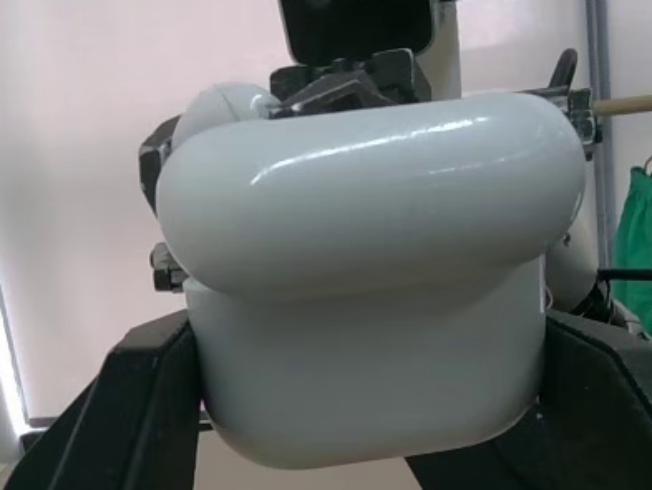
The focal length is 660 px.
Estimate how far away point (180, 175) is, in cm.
7.7
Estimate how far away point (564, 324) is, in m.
0.092
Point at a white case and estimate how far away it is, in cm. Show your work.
Position in the image: (372, 278)
Endpoints: (187, 275), (542, 285)
Size in pixels = sqrt((542 - 187)**2 + (285 - 275)**2) = 355 px
True size ~ 4.7 cm
Depth = focal length * true size / size in pixels = 660 * 4.7 / 355 = 8.7 cm
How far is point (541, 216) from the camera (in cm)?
7.5
